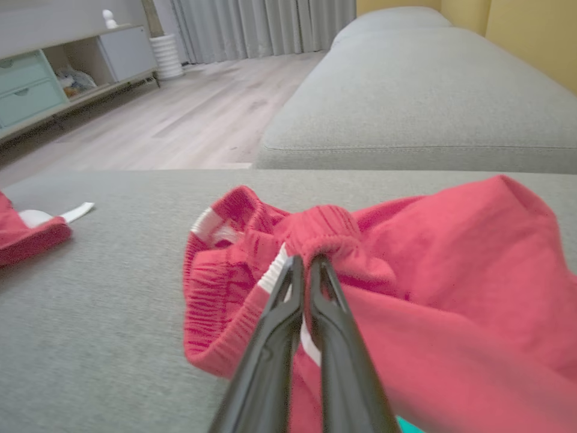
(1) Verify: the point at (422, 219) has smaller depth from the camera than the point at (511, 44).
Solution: Yes
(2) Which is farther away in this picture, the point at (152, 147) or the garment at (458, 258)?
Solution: point at (152, 147)
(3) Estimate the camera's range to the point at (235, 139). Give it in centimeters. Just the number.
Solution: 149.6
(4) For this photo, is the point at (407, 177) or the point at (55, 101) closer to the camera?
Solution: point at (407, 177)
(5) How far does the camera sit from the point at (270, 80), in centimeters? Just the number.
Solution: 246.2
